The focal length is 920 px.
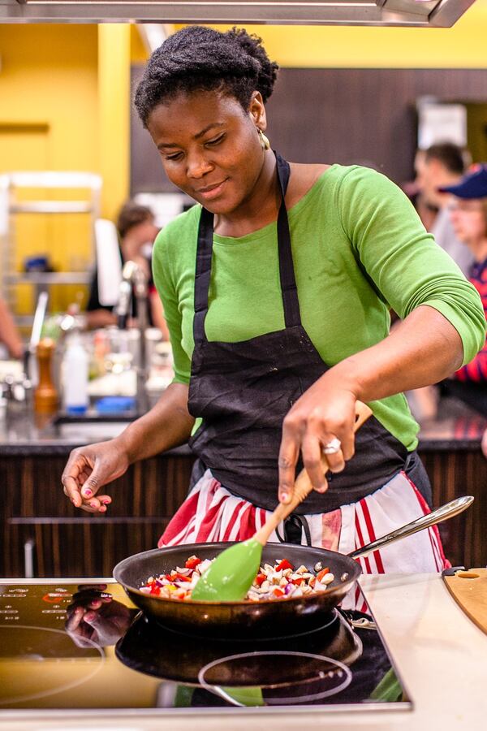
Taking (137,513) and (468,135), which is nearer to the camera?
(137,513)

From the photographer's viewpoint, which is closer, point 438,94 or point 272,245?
point 272,245

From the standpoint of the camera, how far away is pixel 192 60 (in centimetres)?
137

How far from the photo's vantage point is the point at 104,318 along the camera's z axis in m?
5.71

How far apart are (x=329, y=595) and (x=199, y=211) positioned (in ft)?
2.82

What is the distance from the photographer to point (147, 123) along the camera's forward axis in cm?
143

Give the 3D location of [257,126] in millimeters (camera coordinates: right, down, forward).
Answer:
(23, -386, 1482)

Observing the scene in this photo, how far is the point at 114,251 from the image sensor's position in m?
4.14

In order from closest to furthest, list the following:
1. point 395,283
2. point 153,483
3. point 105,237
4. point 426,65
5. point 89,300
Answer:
point 395,283 < point 153,483 < point 105,237 < point 89,300 < point 426,65

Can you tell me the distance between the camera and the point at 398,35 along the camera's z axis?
7.55 meters

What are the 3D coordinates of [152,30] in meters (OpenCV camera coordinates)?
(-0.58, -2.13, 5.84)

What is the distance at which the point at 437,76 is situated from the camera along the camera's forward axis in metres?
6.90

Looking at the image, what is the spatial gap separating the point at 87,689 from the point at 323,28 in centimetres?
725

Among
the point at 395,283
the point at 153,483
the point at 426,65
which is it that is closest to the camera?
the point at 395,283

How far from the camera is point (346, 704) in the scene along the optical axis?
892mm

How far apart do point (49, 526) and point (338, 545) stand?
1308 millimetres

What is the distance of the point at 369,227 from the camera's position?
1.41 metres

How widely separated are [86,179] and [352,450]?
7.03 metres

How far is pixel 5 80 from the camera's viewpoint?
841 cm

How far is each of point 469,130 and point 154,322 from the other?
314 centimetres

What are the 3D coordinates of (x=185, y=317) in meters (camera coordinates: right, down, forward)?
(-0.11, -0.09, 1.66)

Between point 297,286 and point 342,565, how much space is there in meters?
0.51
